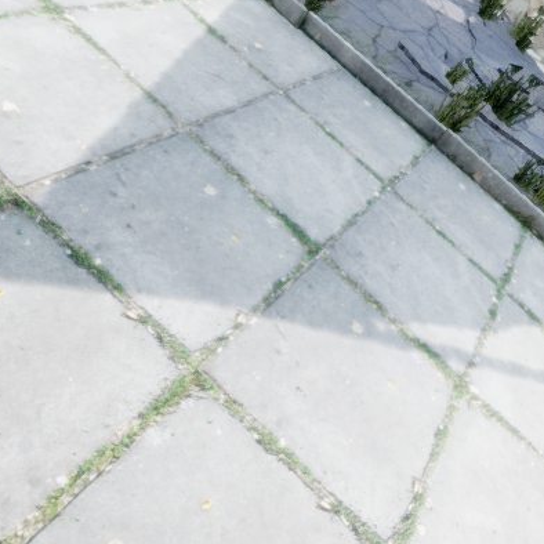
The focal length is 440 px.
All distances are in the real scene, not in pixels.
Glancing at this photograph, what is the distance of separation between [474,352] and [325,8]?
3.63m

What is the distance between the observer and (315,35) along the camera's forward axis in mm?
3870

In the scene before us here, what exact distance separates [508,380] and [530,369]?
253 mm

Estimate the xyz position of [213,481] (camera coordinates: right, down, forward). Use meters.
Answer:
(-0.20, 0.70, 1.43)

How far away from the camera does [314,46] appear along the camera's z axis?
3849mm

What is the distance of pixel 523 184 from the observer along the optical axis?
13.3 ft

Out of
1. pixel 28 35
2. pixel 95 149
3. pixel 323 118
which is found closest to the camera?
pixel 95 149

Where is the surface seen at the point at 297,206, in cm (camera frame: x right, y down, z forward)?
(14, -35, 250)

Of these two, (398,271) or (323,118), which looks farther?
(323,118)

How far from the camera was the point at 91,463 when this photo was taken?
130 cm

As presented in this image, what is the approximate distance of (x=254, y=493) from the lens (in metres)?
1.46

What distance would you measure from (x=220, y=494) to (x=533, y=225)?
3330 mm

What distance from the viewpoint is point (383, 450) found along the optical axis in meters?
1.80

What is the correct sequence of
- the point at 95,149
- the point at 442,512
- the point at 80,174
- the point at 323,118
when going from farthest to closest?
the point at 323,118, the point at 95,149, the point at 80,174, the point at 442,512

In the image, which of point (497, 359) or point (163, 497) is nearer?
point (163, 497)

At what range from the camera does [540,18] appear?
6906mm

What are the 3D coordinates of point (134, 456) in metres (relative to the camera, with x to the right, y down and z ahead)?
(-0.44, 0.60, 1.36)

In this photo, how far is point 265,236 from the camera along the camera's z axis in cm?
224

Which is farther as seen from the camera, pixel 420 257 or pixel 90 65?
pixel 420 257

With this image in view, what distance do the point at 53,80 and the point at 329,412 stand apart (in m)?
2.05

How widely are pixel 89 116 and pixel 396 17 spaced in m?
4.47

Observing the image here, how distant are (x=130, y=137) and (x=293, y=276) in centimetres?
106

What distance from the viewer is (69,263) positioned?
1.67m
